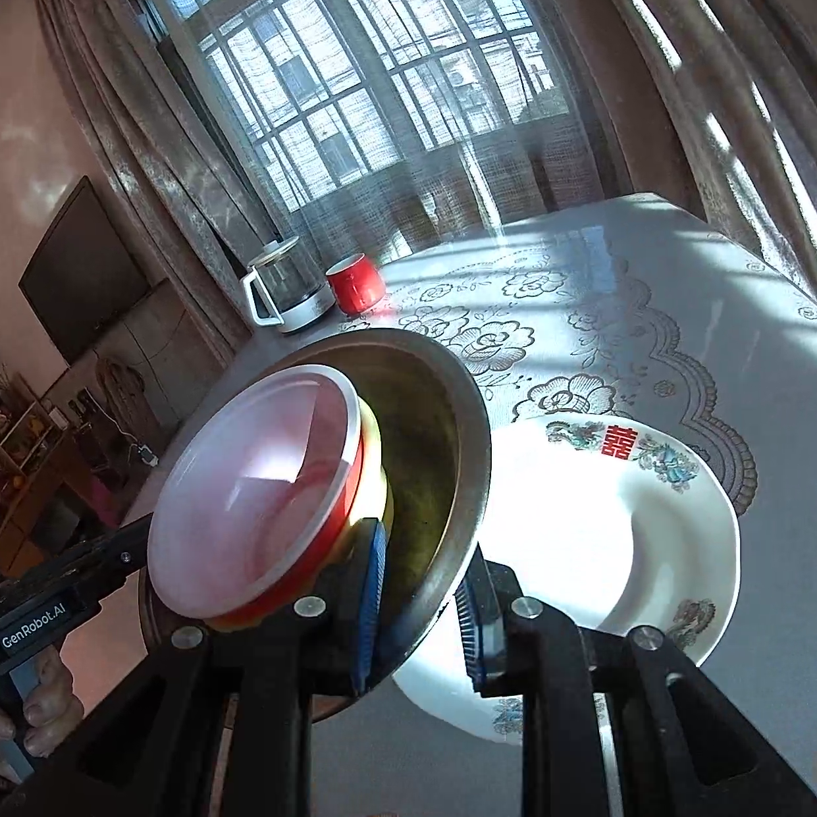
On a centred gripper, which side is a bumper pad against the pink bowl at (x=245, y=500) least needed, left or right?
right

Which half of the picture would contain the pink bowl at (x=245, y=500), left or right, after a flip that keeps the top and bottom edges where they are?
right

To shove the white patterned plate at (x=611, y=524) toward the middle of the image, which side of it do you press on, left or right?
right

